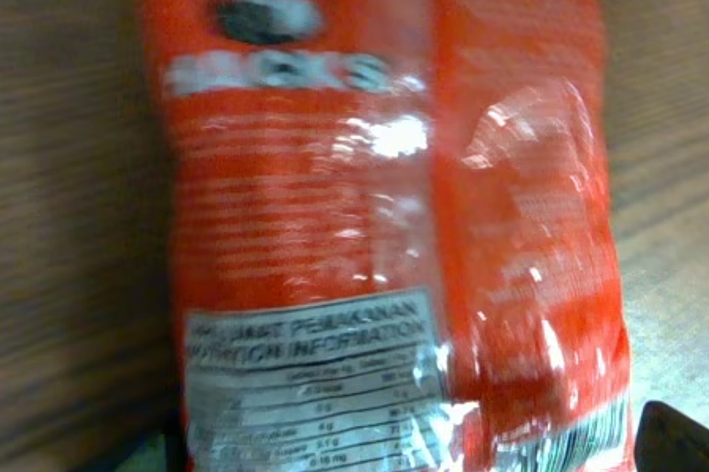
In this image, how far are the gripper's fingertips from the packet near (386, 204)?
That's about 4.3 centimeters.
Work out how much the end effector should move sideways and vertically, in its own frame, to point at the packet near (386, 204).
The gripper should go 0.5 centimeters to the left and 4.1 centimeters up.
